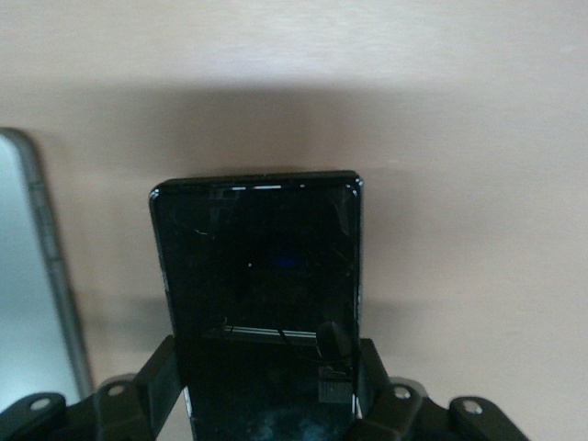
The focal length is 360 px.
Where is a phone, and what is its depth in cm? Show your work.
Pixel: (260, 252)
Opposite edges: (169, 306), (358, 306)
Size in pixels = 358 - 169 = 189 px
Physical size ≈ 6.8 cm
Depth = focal length × physical size / size in pixels = 360 × 6.8 / 189 = 13.0 cm
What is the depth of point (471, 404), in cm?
10.0
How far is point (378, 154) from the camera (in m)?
0.134
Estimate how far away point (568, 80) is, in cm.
12.3
